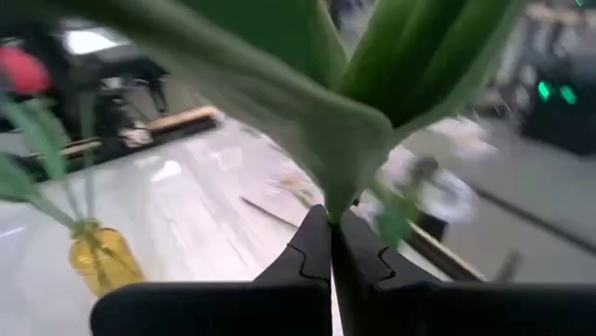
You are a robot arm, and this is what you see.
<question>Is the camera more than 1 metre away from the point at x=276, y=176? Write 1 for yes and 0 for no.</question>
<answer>0</answer>
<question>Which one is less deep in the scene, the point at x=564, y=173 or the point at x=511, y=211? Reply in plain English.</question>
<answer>From the camera's viewpoint, the closer of the point at x=564, y=173 and the point at x=511, y=211 is the point at x=511, y=211.</answer>
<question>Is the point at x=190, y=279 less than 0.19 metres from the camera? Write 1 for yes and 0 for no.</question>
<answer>0</answer>
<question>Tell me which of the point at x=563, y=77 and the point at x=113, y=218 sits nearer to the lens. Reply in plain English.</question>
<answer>In this photo, of the point at x=563, y=77 and the point at x=113, y=218, the one closer to the camera is the point at x=113, y=218.</answer>
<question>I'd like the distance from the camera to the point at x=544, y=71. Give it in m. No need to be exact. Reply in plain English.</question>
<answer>Relative to the camera, the point at x=544, y=71 sits at a depth of 2.3 metres.</answer>
